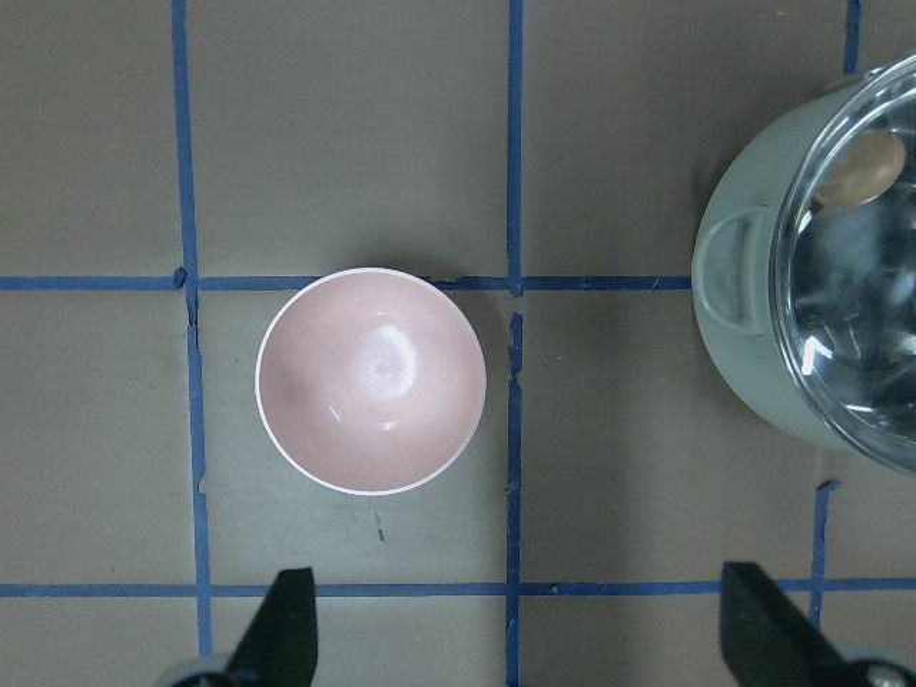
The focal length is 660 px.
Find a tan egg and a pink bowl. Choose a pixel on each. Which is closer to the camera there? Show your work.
Tan egg: at (866, 168), depth ≈ 41.0 cm
Pink bowl: at (369, 375), depth ≈ 48.8 cm
Depths: 41.0 < 48.8
Closer to the camera: tan egg
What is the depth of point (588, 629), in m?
0.518
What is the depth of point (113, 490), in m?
0.501
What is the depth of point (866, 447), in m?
0.377
